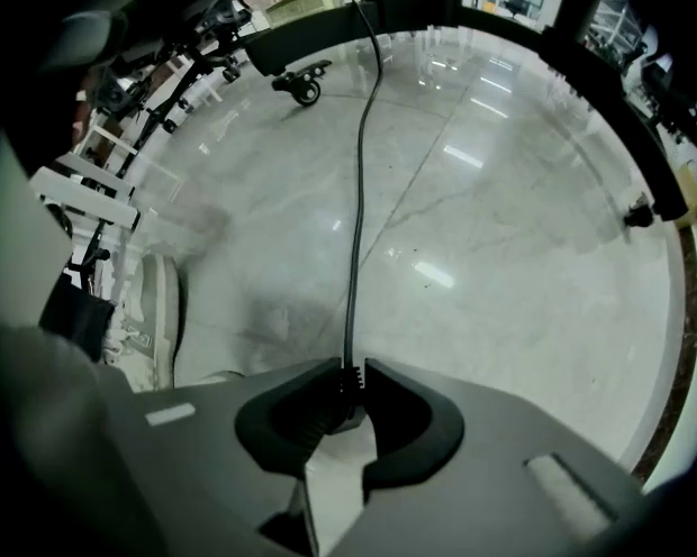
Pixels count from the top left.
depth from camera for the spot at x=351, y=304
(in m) Roughly 0.125m.
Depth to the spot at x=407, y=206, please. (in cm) Maybe 12.7cm.
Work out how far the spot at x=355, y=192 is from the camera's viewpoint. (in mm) Approximately 140mm.
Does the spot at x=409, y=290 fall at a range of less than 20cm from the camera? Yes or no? Yes.
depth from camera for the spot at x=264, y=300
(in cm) The spot at x=264, y=300 sits about 14.6cm away.
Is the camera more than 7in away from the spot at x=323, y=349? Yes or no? No.
